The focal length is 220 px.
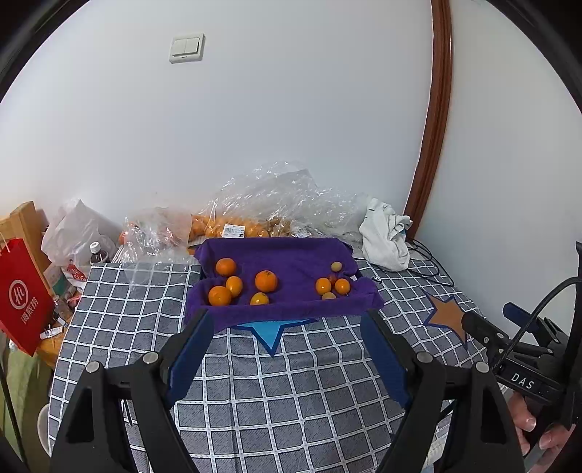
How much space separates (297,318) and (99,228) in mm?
696

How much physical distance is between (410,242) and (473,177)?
339 millimetres

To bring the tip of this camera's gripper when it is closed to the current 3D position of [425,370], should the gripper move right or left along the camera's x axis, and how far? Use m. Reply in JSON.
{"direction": "right", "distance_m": 0.051}

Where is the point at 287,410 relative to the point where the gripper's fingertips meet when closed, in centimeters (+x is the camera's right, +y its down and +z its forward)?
(-0.1, 17.6, 11.4)

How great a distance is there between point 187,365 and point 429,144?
0.861 m

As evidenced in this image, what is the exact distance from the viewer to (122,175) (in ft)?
1.616

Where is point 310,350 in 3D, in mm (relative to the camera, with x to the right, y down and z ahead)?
(35, 156, 333)

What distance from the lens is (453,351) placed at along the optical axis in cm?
32.6

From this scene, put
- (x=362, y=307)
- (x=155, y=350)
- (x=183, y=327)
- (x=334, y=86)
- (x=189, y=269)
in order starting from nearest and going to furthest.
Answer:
(x=155, y=350) → (x=183, y=327) → (x=362, y=307) → (x=189, y=269) → (x=334, y=86)

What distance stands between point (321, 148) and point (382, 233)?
11.72 inches

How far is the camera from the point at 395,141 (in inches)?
24.51

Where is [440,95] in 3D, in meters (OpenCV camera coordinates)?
(0.529, -0.547, 0.494)

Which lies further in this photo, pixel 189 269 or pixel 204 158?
pixel 204 158

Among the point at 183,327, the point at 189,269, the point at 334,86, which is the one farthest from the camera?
the point at 334,86

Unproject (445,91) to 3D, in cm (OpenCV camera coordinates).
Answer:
(54.3, -55.8, 47.3)

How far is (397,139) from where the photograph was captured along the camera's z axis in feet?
2.027

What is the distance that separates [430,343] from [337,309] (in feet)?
0.680

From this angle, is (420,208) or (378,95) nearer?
(378,95)

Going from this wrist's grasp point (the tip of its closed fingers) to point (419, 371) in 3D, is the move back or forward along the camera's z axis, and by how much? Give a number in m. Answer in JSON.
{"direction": "back", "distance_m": 0.066}

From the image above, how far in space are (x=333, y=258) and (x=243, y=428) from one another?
1.378ft

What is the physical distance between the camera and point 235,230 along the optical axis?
0.559 m

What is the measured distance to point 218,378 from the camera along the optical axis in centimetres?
26.8

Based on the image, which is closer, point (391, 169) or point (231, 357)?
point (231, 357)

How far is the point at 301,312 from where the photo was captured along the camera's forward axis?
379mm

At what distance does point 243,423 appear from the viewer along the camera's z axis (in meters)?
0.221

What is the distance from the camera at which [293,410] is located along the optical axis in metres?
0.245

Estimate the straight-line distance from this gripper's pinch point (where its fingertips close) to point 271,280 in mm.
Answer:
287
